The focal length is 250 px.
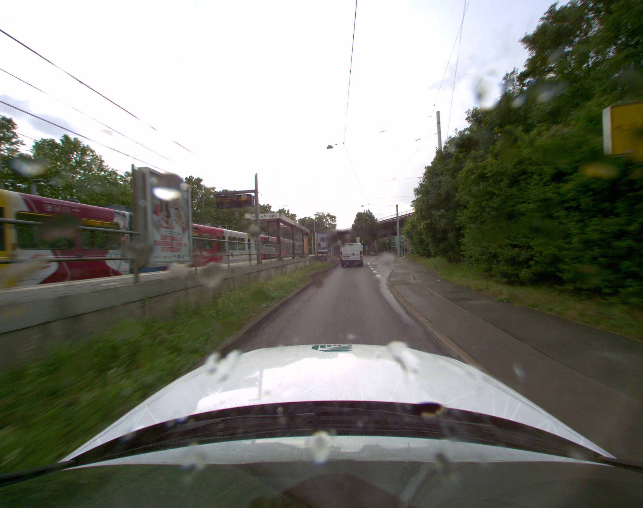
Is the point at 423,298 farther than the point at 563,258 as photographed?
Yes

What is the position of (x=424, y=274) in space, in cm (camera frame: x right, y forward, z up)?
(525, 1241, -104)

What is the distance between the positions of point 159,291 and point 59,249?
677cm

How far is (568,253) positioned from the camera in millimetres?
4749

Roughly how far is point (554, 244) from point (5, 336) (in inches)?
340

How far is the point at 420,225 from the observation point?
16737 millimetres

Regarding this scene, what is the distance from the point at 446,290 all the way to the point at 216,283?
22.9ft

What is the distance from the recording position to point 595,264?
451 cm

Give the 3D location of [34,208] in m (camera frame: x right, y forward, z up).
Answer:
(-8.75, 7.77, 1.38)

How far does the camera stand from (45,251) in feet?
26.3

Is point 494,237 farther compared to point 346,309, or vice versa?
point 494,237

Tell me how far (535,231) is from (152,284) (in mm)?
8810

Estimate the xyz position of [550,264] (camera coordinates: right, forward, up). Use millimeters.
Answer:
(5277, 5530, -247)

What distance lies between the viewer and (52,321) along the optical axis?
3045 millimetres

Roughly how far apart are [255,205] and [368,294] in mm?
6181

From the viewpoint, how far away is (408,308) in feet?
19.6

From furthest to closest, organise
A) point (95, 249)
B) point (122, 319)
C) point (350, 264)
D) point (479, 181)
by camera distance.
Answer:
point (350, 264)
point (95, 249)
point (479, 181)
point (122, 319)

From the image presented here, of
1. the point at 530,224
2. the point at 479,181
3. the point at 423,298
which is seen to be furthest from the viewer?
the point at 479,181

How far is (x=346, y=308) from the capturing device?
6.48m

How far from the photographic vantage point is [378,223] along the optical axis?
6764 centimetres

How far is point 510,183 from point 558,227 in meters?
1.65

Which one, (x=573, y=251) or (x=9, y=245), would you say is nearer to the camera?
(x=573, y=251)

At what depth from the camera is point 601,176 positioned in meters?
4.09
